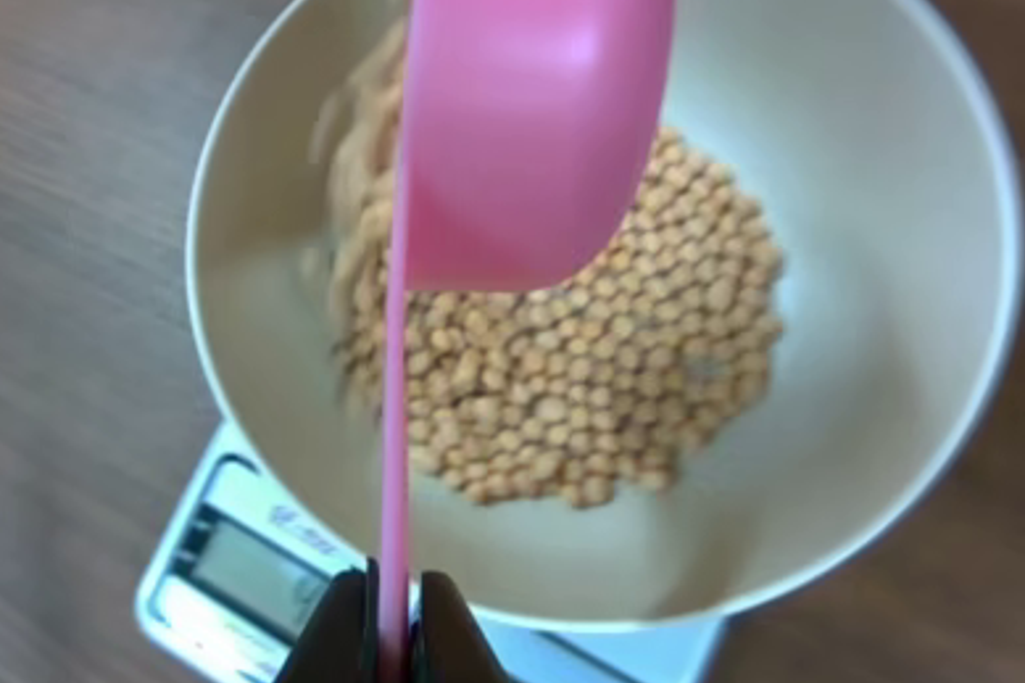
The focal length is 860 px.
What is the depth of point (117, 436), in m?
0.295
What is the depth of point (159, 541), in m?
0.281
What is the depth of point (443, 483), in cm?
22.0
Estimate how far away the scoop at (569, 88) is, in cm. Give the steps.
Physical size ≈ 3.2 cm
Edge pixels: (407, 73), (659, 97)
Size in the image = sqrt((659 - 407)^2 + (97 - 73)^2) = 253 px
Depth = focal length * physical size / size in the image = 860 * 3.2 / 253 = 10.9 cm
